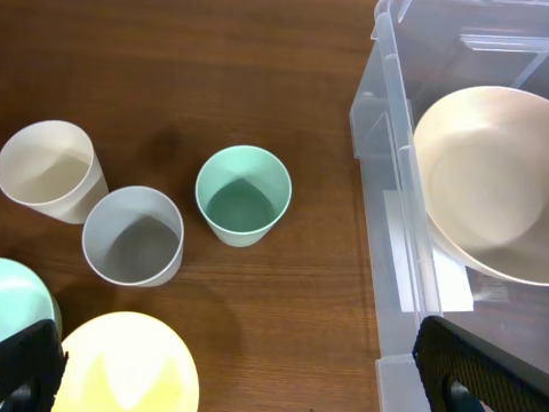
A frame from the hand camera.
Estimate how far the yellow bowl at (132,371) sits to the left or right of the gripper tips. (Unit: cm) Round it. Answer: left 10 cm
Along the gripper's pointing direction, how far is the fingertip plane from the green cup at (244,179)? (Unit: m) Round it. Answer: approximately 0.26 m
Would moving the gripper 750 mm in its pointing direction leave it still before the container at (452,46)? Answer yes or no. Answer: no
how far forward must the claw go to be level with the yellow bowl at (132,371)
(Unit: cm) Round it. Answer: approximately 16 cm
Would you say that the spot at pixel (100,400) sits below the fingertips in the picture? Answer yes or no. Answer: yes
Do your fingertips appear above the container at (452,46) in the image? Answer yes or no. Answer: no
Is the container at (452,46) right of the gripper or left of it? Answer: right
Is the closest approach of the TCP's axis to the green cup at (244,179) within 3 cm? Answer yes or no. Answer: no
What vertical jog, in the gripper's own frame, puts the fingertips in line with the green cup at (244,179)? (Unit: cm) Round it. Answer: down 6 cm
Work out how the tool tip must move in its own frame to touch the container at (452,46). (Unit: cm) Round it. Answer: right 20 cm, up 6 cm, forward 32 cm
